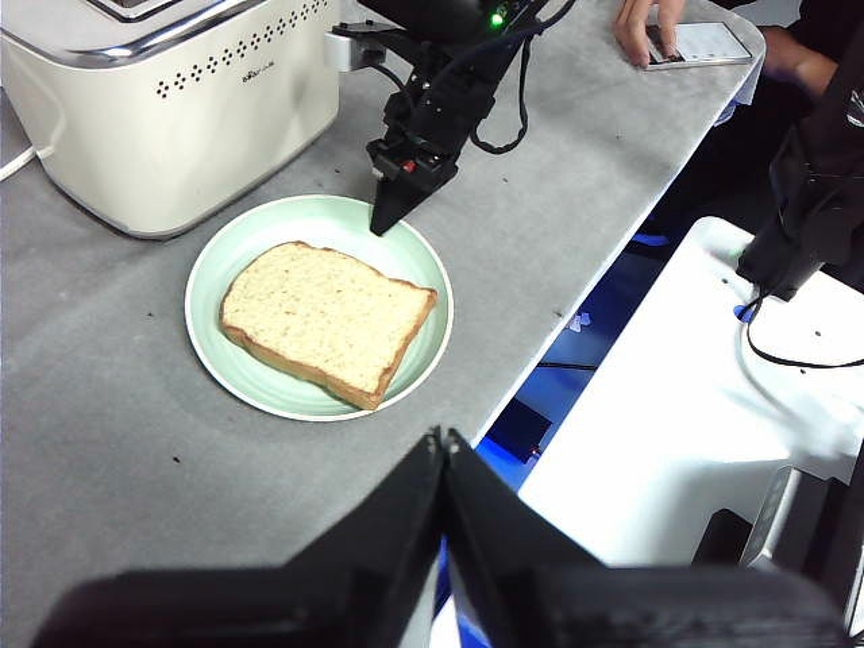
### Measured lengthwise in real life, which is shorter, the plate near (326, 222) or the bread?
The bread

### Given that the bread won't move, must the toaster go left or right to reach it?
Right

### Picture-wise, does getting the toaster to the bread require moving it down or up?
Down

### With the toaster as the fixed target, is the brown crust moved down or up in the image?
Up

